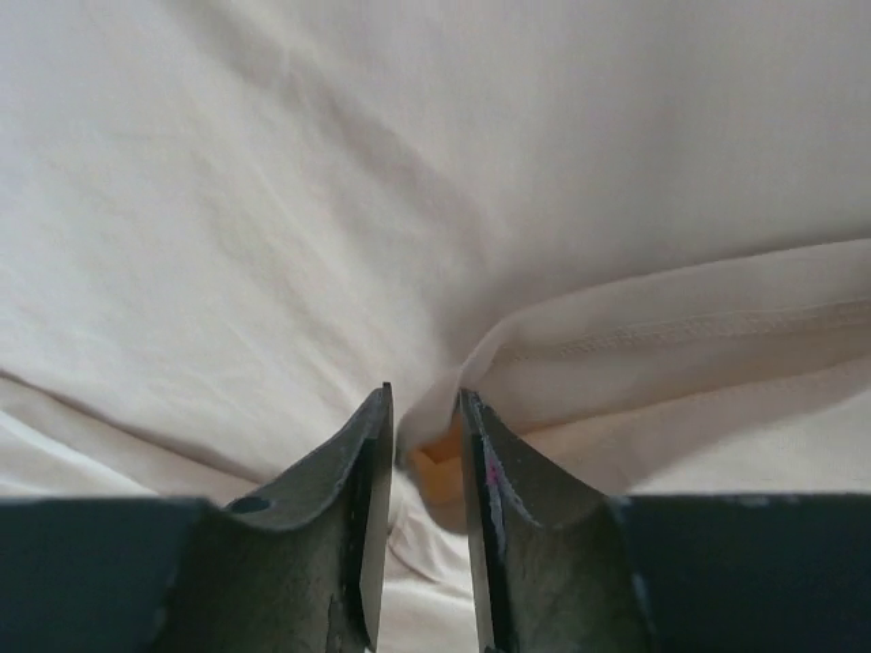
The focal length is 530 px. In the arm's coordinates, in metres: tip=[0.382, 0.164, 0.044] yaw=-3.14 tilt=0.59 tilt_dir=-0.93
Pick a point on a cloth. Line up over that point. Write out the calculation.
Cloth: pixel (588, 211)
Going straight down, the gripper lands at: (448, 373)
Error right in the image ≈ 0.036 m
Error up in the image ≈ 0.051 m
Image right, in the arm's axes = (cos(yaw), sin(yaw)) = (cos(-3.14), sin(-3.14)) = (-1.000, -0.002)
Image up, in the arm's axes = (-sin(yaw), cos(yaw)) = (0.002, -1.000)
Move = error right × image right + error up × image up = 0.036 × (-1.000, -0.002) + 0.051 × (0.002, -1.000) = (-0.036, -0.051) m
Goal = tip + move = (0.382, 0.164) + (-0.036, -0.051) = (0.346, 0.113) m
Distance to move = √((-0.036)² + (-0.051)²) = 0.062 m
Lined up already (within 0.02 m)? 0.062 ≥ 0.02, so no
